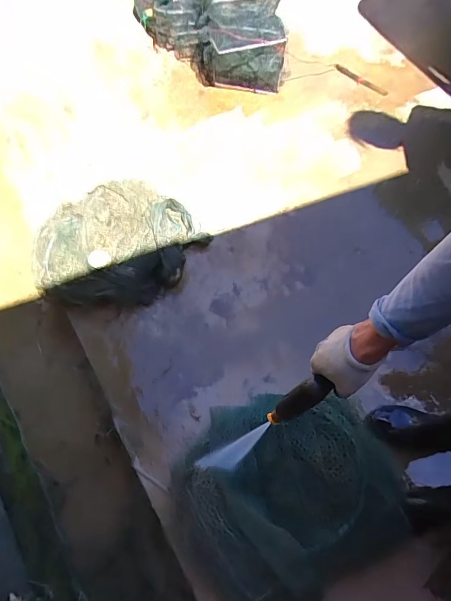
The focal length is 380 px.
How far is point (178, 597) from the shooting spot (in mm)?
924

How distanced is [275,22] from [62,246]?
1.09 m

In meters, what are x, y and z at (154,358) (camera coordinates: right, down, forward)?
(-0.216, 0.183, 1.140)

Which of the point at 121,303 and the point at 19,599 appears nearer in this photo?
the point at 19,599

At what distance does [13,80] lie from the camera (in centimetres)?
137.2

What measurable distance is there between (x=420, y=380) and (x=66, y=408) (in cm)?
110.9

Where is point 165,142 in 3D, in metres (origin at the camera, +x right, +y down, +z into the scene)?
(-0.247, -0.647, 1.696)

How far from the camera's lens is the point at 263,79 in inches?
61.84

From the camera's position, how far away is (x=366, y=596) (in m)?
0.82

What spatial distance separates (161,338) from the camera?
3.806ft

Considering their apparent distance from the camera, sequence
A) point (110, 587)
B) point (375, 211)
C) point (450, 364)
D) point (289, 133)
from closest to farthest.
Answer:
point (110, 587) < point (450, 364) < point (375, 211) < point (289, 133)

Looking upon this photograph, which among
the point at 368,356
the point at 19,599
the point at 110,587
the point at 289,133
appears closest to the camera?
the point at 368,356

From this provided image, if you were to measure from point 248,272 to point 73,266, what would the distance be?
54.4 cm

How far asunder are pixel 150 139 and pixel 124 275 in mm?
793

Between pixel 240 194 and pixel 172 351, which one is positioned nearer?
pixel 172 351

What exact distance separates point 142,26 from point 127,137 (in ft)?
1.27

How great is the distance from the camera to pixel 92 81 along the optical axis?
1.44 metres

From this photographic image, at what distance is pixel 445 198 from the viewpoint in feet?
4.60

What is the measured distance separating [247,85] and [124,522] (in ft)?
5.26

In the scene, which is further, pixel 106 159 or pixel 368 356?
pixel 106 159

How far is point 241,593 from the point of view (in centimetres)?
78.6

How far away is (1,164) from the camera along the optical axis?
1.52 metres

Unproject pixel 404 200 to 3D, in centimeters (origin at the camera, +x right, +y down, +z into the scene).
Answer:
(64.5, -34.5, 139.2)
